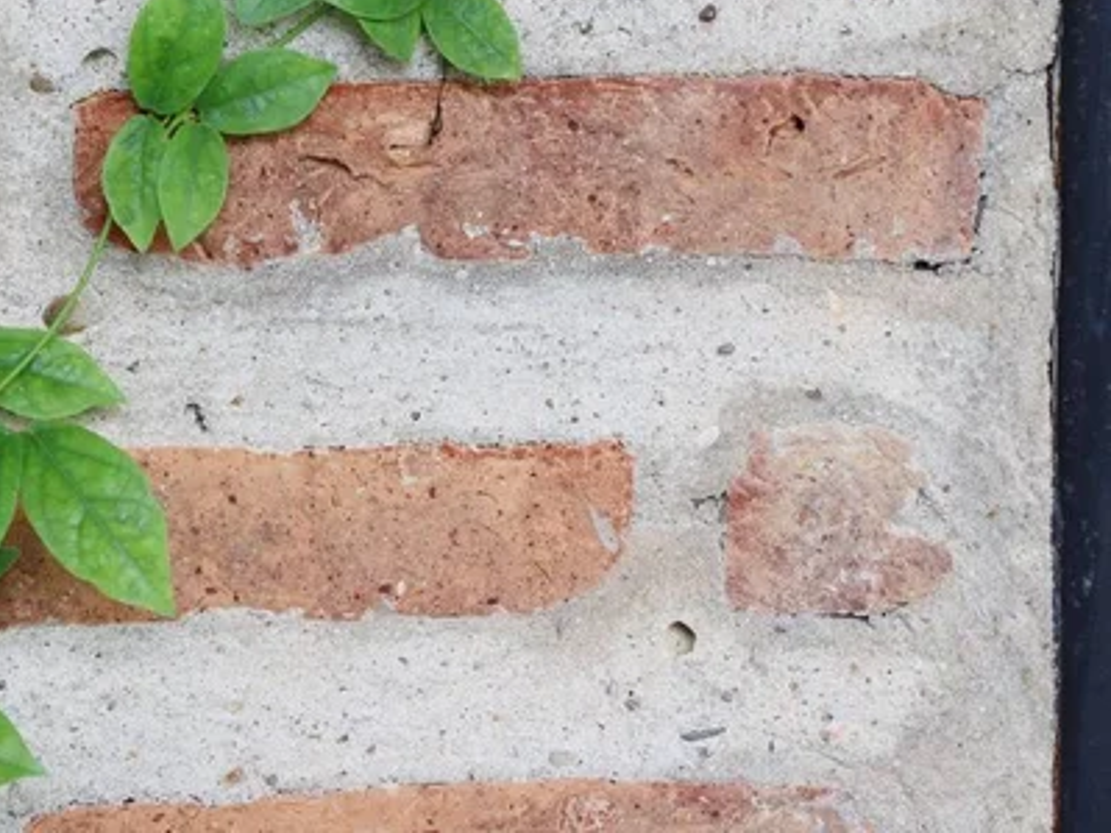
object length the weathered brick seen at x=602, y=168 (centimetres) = 20.2
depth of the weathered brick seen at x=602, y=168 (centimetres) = 64.3
